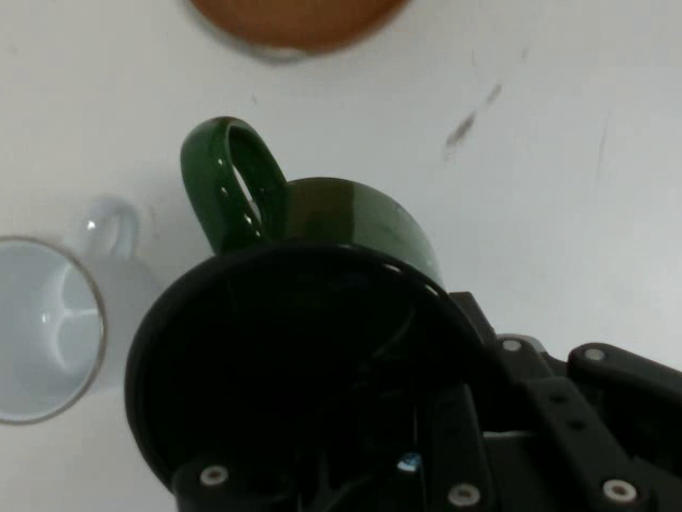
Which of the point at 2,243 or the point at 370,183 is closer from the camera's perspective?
the point at 2,243

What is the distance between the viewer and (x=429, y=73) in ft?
1.15

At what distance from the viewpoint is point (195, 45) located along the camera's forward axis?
1.202ft

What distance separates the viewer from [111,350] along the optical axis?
357mm

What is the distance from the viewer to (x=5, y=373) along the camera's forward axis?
0.32 m

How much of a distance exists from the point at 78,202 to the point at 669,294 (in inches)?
12.58

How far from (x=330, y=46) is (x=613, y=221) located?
174 millimetres

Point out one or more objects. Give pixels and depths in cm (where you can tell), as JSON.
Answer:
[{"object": "green handle", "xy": [228, 181]}, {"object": "white mug", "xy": [50, 322], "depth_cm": 36.5}]

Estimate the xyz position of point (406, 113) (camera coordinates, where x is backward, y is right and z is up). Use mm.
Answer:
(-350, 35, 76)

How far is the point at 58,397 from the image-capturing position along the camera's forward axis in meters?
0.31

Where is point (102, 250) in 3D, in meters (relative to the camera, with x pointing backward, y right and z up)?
(-0.364, -0.132, 0.003)

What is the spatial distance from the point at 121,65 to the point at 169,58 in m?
0.03

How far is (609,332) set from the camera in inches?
13.08

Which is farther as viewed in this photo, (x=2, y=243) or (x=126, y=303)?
(x=126, y=303)

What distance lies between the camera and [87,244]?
365 millimetres

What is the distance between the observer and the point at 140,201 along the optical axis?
1.204ft

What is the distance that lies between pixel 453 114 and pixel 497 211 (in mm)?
57
